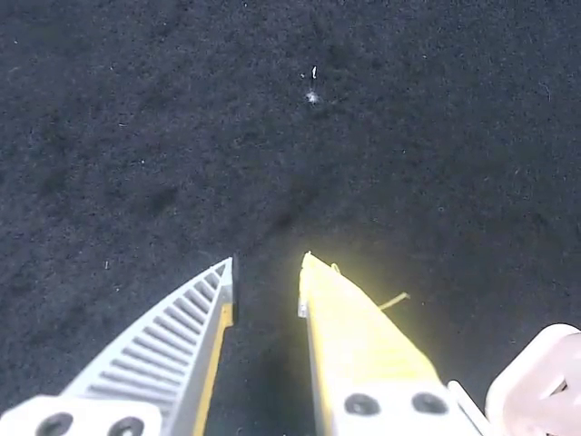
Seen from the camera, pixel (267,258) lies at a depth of 7 inches.
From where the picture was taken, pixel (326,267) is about 5 inches away.
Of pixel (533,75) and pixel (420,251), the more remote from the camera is pixel (533,75).
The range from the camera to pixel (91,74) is 8 inches.
